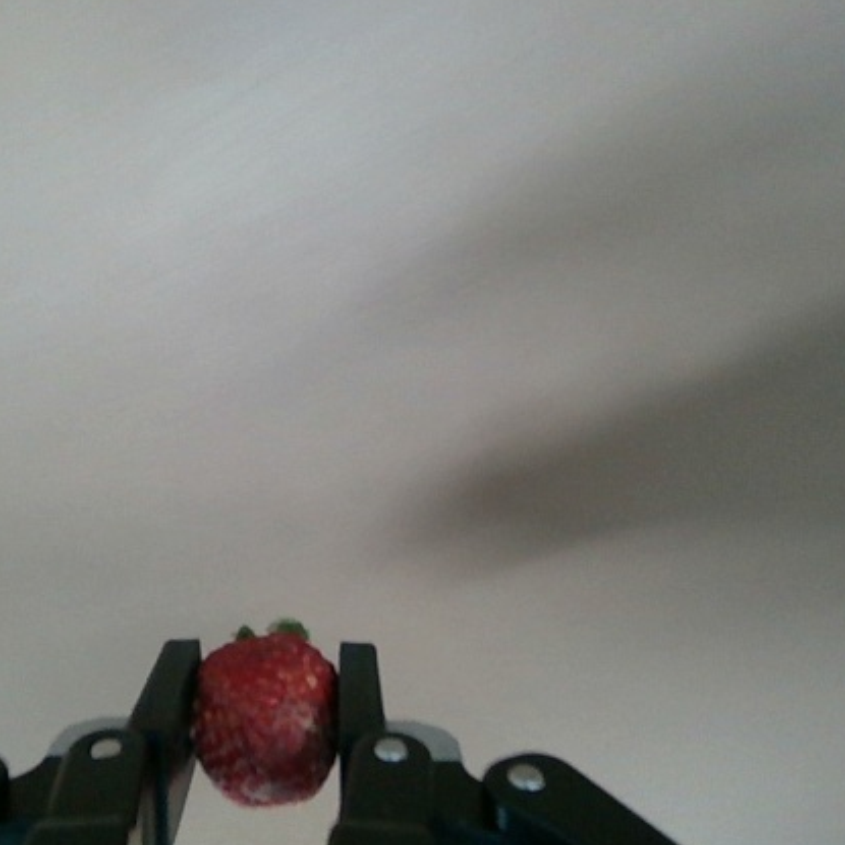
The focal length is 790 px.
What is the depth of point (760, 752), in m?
0.240
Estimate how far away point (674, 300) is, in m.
0.209
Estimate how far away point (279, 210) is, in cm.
22.7
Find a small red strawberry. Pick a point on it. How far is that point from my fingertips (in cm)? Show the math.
Where the fingertips would meet: at (272, 689), depth: about 16.4 cm
Small red strawberry: at (267, 689), depth: about 13.6 cm
Forward = object depth - fingertip depth = 13.6 - 16.4 = -2.8 cm
Right of the fingertips: about 0.1 cm
Down from the fingertips: about -1.0 cm
Distance = sqrt(forward^2 + right^2 + down^2) = sqrt((-2.8)^2 + 0.1^2 + (-1.0)^2) = 3.0 cm
